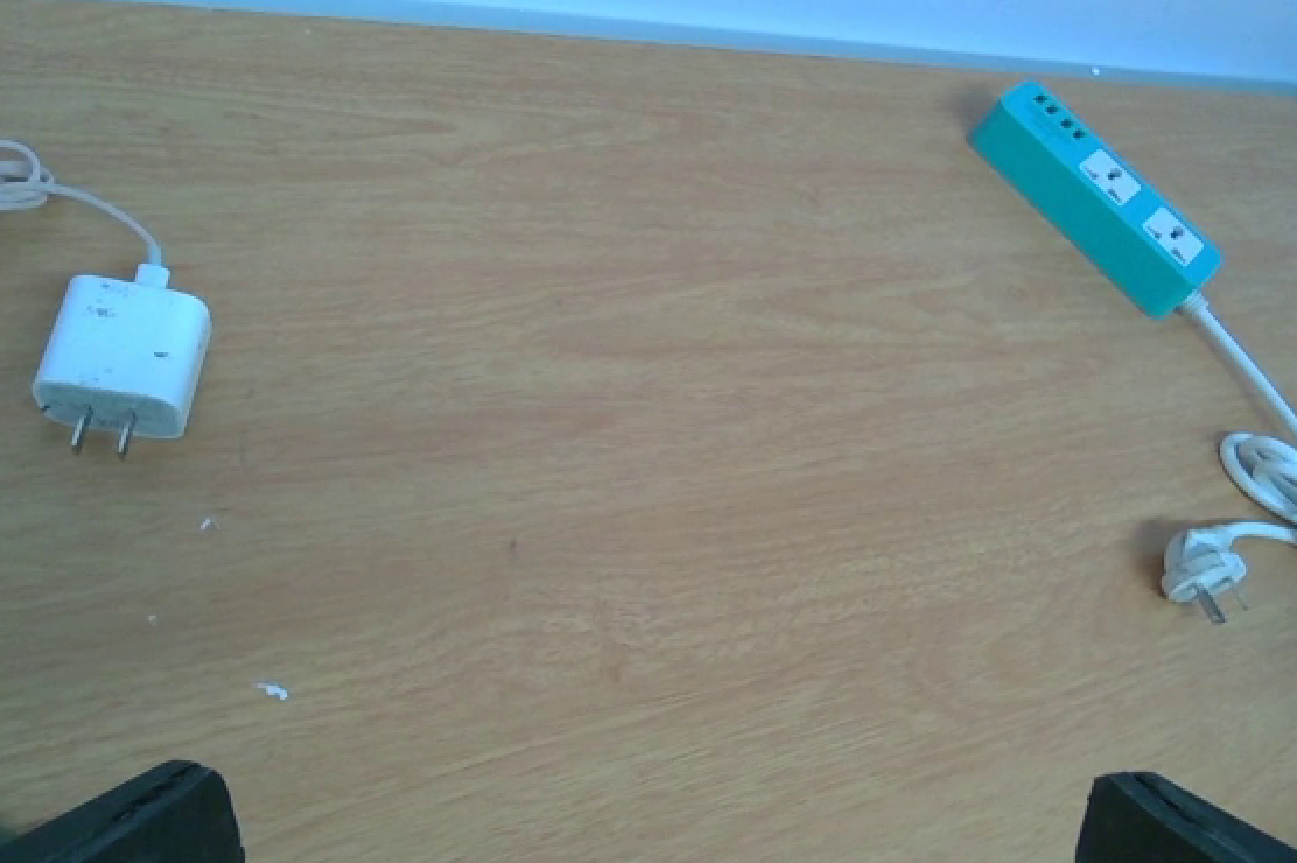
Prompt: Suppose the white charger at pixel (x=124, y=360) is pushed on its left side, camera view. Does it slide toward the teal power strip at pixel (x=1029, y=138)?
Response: Yes.

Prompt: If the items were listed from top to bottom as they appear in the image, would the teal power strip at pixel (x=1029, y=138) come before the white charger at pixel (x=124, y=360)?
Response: Yes.

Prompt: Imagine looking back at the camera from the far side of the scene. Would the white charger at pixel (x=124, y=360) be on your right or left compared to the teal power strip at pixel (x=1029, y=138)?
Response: Right.

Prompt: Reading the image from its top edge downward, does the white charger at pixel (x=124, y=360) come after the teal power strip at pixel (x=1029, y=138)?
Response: Yes.

